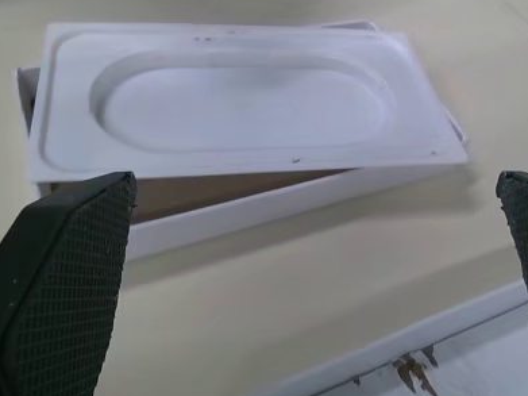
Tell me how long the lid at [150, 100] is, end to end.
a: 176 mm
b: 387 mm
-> a: 176 mm
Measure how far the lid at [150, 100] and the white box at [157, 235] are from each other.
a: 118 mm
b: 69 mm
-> b: 69 mm
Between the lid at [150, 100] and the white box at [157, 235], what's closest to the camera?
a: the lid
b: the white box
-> b: the white box
